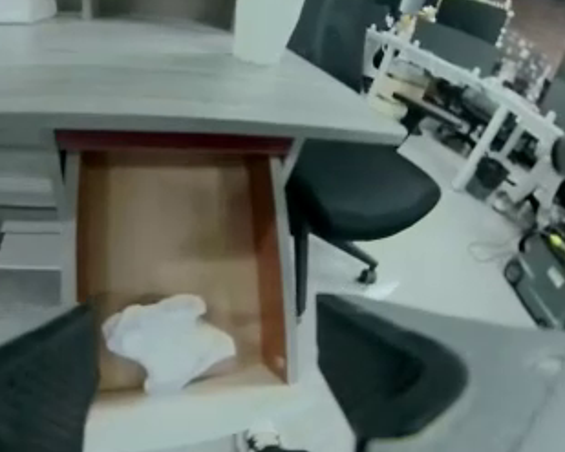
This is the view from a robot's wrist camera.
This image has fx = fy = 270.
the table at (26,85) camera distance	0.11 m
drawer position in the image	(161,226)
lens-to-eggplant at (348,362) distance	no eggplant visible
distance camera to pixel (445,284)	1.25 m
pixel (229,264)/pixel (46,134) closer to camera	pixel (46,134)
